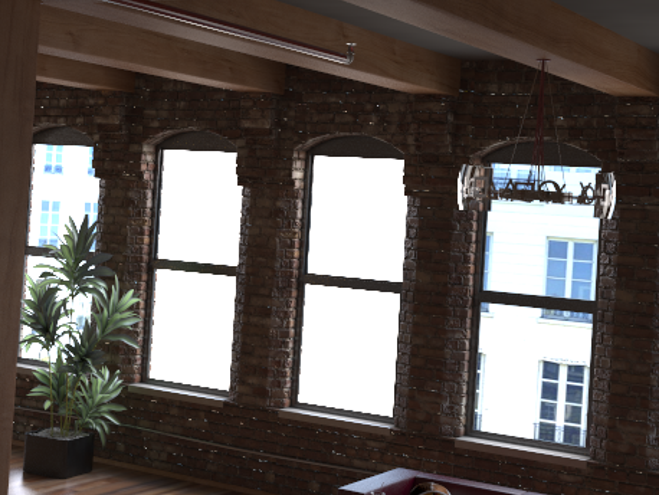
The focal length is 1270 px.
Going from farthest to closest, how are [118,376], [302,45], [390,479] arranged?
1. [118,376]
2. [390,479]
3. [302,45]

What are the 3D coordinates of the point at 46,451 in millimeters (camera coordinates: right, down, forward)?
(-2241, 1609, 10099)

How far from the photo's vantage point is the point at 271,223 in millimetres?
9972

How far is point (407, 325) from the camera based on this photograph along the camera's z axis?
31.0 feet

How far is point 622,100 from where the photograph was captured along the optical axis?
8.43 m

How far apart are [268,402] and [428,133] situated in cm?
249

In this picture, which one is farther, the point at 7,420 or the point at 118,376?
the point at 118,376

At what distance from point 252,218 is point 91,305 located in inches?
72.2

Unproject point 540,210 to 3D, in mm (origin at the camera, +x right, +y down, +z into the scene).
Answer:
(1034, -184, 6344)

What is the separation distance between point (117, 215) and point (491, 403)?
140 inches

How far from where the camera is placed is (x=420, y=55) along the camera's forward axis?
28.1ft

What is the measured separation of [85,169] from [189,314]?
1686 mm

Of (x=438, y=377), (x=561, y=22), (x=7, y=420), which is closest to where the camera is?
(x=7, y=420)

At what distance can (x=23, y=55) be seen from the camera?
519 cm

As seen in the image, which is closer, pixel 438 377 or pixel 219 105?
pixel 438 377

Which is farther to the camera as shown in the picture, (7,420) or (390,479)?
(390,479)

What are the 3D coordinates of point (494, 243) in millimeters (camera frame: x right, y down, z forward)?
(1184, -31, 9300)

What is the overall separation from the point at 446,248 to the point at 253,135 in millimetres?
1771

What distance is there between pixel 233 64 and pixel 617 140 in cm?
277

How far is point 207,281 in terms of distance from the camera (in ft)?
34.3

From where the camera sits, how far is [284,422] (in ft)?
32.5

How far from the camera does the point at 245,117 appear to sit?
9.83m

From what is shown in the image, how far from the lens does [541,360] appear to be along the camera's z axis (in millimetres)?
9113
